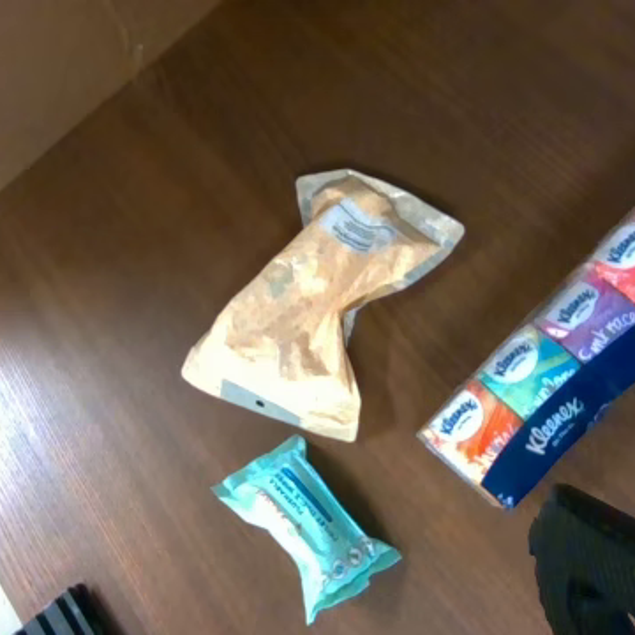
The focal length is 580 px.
After going 40 cm forward, am I still short of the teal packet at <274, 493>?
no
Whether the teal packet at <274, 493> is to the gripper's right.
yes
How far in the gripper's pointing direction does the tan pouch at <265, 362> lie beyond the fingertips (cm)?
31.7 cm
